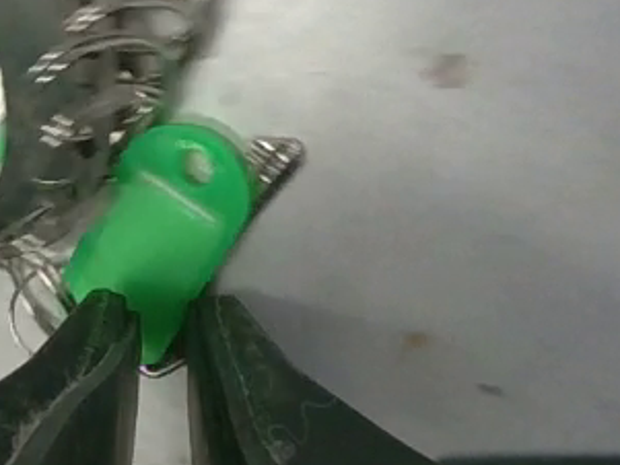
Work out how far pixel [468, 303] is from the camera's viewpoint. Use cm. about 13.6 cm
Please estimate how far pixel [355, 336] lies from pixel [81, 204]. Use cm. about 5.0 cm
Who's closer to the camera, pixel [81, 204] or pixel [542, 105]? pixel [542, 105]
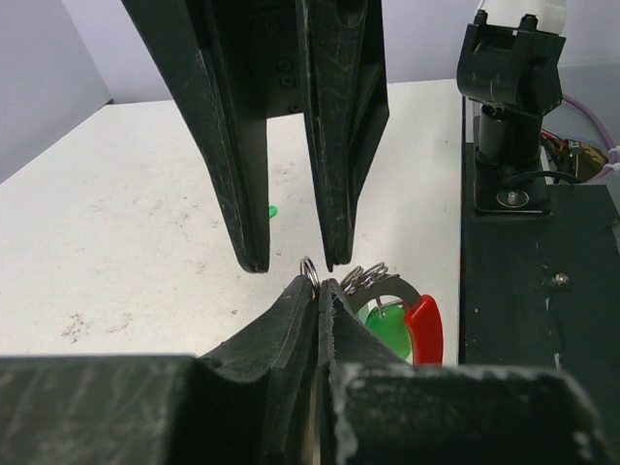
Work out how far pixel [153, 238] is from the camera's viewpoint. Use cm. about 49.6 cm
Please estimate how far pixel [153, 238] lies from pixel [396, 191]. Use cm. about 28.5 cm
Who's closer to the camera, pixel [396, 191] or pixel [437, 291]? pixel [437, 291]
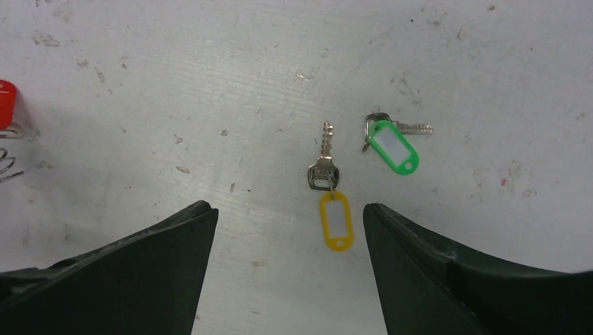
Work out how far pixel [559, 151] is from the camera's viewpoint. Use cm. about 23.1 cm
Please estimate how far pixel [559, 151] lies from pixel [408, 189]. Use cm. about 11.8 cm
Who's closer to the camera, pixel [84, 58] or pixel [103, 283]? pixel [103, 283]
